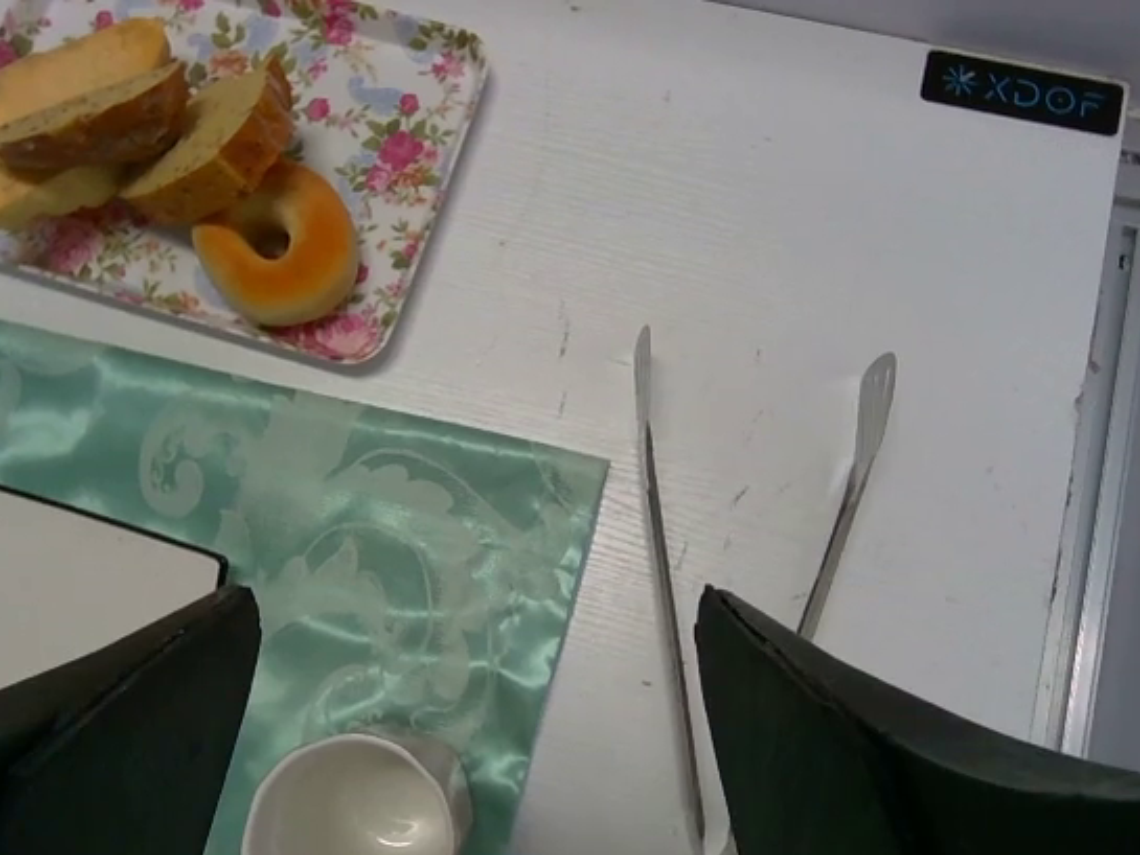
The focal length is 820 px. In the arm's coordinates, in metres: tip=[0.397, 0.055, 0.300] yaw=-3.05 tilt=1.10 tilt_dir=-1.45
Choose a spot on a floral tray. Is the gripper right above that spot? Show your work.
Floral tray: pixel (388, 84)
Where the gripper would land: (527, 659)
Offset right in the image ≈ -0.085 m
Offset up in the image ≈ 0.335 m
Image right, in the arm's axes = (cos(yaw), sin(yaw)) = (cos(-3.05), sin(-3.05)) = (-0.996, -0.091)
Image up, in the arm's axes = (-sin(yaw), cos(yaw)) = (0.091, -0.996)
Move = offset right * image right + offset up * image up = -0.085 * (-0.996, -0.091) + 0.335 * (0.091, -0.996) = (0.115, -0.326) m
New position = tip + move = (0.397, 0.055) + (0.115, -0.326) = (0.512, -0.271) m
Distance to move = sqrt(0.115^2 + (-0.326)^2) = 0.346 m
Lined up (within 0.02 m)? 0.346 >= 0.02, so no
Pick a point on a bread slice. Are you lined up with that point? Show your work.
Bread slice: pixel (239, 130)
Where the gripper would land: (527, 659)
Offset right in the image ≈ -0.137 m
Offset up in the image ≈ 0.247 m
Image right, in the arm's axes = (cos(yaw), sin(yaw)) = (cos(-3.05), sin(-3.05)) = (-0.996, -0.091)
Image up, in the arm's axes = (-sin(yaw), cos(yaw)) = (0.091, -0.996)
Move = offset right * image right + offset up * image up = -0.137 * (-0.996, -0.091) + 0.247 * (0.091, -0.996) = (0.159, -0.234) m
New position = tip + move = (0.397, 0.055) + (0.159, -0.234) = (0.556, -0.179) m
Distance to move = sqrt(0.159^2 + (-0.234)^2) = 0.283 m
Lined up (within 0.02 m)? 0.283 >= 0.02, so no
